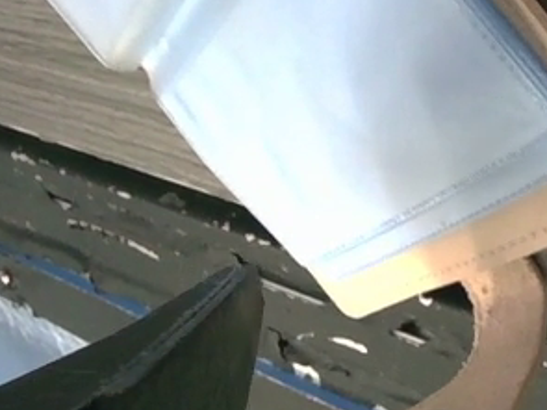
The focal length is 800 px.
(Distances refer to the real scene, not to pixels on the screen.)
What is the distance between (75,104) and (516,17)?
0.16 metres

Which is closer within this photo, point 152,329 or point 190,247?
point 152,329

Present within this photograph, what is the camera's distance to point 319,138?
16.5 cm

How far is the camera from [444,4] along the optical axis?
12.4cm

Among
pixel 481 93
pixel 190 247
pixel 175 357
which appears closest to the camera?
pixel 175 357

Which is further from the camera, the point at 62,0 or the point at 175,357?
the point at 62,0

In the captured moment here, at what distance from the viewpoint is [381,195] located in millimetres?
163

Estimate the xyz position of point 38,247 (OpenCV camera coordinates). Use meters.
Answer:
(-0.091, 0.017, 0.349)

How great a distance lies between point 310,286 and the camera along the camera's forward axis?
0.730 feet

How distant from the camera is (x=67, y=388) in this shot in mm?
96

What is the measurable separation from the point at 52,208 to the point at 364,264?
16.2 centimetres

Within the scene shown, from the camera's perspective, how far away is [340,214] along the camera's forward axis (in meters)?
0.18

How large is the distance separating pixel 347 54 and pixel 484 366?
0.06m

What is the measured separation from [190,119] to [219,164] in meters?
0.01

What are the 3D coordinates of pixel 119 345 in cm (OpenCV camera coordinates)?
(-1.9, 1.8, 11.1)

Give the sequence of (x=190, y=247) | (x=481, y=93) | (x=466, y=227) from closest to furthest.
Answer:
(x=481, y=93), (x=466, y=227), (x=190, y=247)

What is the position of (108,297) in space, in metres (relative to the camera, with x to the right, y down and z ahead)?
(-0.060, 0.035, 0.327)

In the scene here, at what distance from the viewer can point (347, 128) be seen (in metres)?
0.16

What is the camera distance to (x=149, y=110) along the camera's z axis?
22.3 centimetres

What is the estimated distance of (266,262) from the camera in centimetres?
23.0

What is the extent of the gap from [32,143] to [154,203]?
66mm

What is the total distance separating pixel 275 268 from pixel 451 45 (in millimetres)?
114

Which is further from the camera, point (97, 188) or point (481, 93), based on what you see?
point (97, 188)
